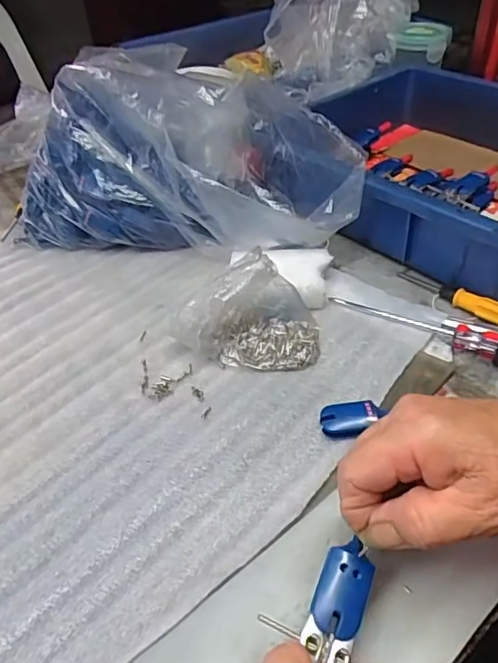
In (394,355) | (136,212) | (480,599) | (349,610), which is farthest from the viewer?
(136,212)

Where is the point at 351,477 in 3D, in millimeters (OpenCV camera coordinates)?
(44, 62, 222)

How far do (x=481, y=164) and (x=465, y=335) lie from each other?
311 millimetres

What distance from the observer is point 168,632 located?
24.7 centimetres

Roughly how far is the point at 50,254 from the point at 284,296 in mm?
253

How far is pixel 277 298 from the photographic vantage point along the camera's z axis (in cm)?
39.0

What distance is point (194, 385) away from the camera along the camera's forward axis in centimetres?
37.2

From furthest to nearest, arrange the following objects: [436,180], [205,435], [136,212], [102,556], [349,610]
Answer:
[436,180] → [136,212] → [205,435] → [102,556] → [349,610]

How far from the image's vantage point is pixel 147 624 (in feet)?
0.829

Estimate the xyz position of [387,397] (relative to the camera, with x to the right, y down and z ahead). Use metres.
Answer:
(0.092, 0.044, 0.350)

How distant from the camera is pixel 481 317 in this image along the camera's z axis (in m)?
0.410

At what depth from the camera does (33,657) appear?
24.7 cm

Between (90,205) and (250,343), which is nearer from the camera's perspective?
(250,343)

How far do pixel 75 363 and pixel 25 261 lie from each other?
0.163m

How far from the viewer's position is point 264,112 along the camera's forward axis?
0.475m

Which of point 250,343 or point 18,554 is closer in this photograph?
point 18,554

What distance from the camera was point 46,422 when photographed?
35.3cm

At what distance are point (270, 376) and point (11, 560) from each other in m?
0.193

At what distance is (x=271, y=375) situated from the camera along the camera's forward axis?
373mm

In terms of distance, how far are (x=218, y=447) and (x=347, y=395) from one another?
9.5cm

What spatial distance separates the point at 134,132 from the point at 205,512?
1.041 ft

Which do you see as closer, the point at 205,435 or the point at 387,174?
the point at 205,435

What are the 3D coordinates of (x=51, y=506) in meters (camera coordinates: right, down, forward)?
(-0.115, 0.103, 0.306)
